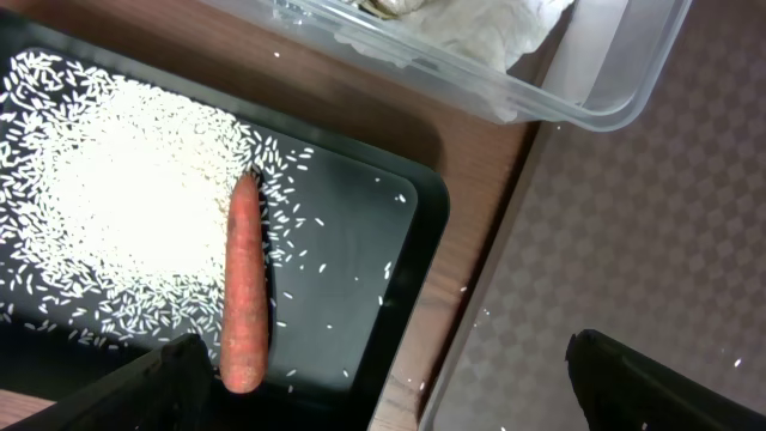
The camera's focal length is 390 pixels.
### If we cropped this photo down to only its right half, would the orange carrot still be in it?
no

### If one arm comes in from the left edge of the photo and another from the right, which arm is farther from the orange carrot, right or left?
right

